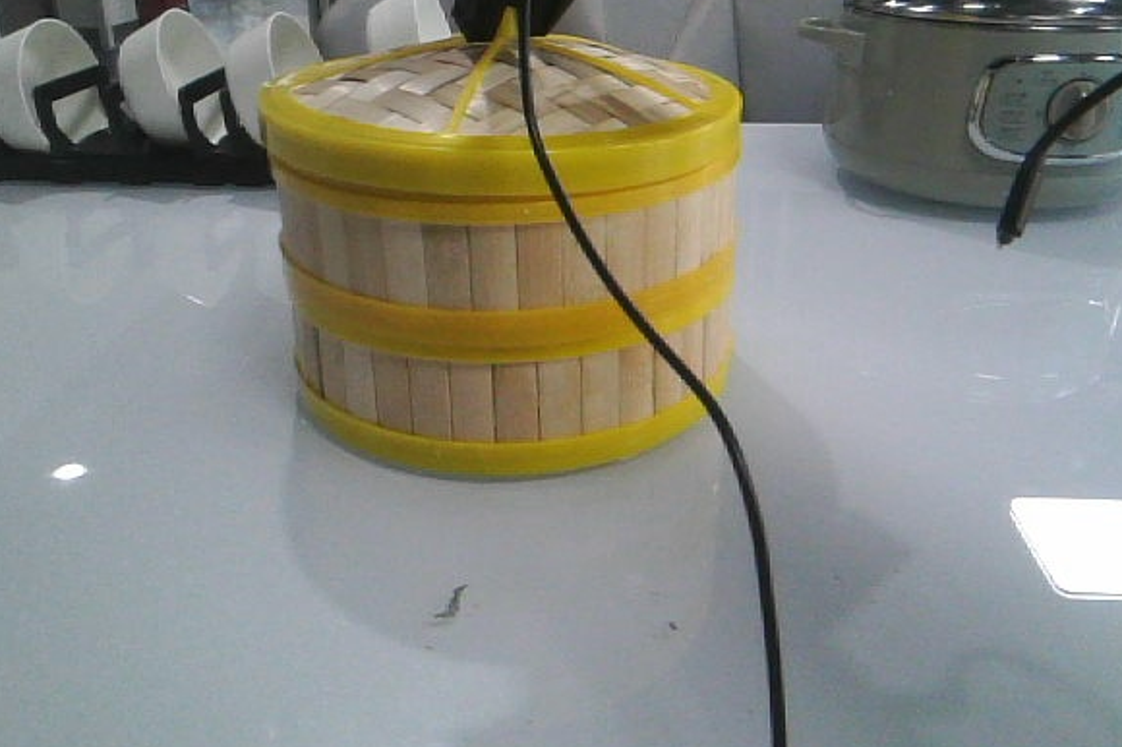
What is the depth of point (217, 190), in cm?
76.5
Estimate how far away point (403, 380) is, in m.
0.392
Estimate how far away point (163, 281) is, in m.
0.612
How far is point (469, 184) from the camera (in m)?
0.349
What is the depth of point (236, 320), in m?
0.551
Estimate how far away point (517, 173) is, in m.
0.349
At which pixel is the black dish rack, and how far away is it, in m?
(250, 165), 0.759 m
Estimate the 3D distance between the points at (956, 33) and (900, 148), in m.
0.084
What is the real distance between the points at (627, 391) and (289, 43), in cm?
54.9
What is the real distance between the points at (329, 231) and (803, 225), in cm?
40.6
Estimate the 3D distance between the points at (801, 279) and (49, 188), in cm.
59.6
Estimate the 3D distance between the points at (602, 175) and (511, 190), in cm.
3.5
